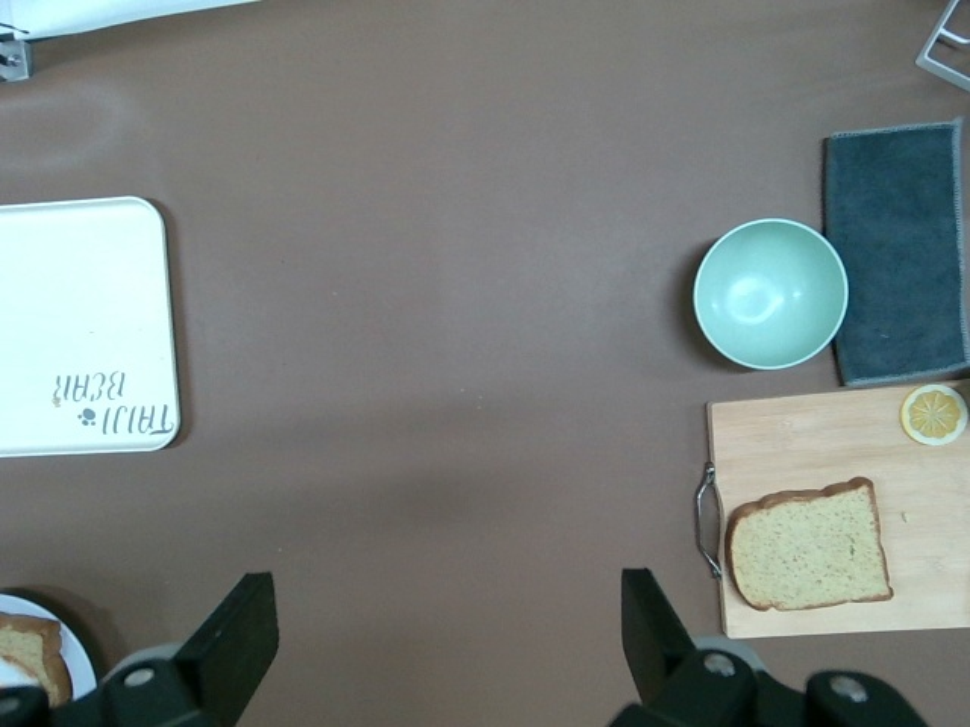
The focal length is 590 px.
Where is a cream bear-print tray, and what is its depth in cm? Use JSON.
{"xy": [88, 385], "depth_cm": 62.3}
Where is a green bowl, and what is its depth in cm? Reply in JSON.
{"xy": [773, 283], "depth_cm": 55.3}
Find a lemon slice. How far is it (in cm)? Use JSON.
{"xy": [934, 409], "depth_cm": 54.7}
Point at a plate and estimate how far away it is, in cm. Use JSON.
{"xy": [76, 658], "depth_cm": 60.7}
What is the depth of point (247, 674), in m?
0.131
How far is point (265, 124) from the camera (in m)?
0.598
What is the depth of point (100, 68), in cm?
60.9
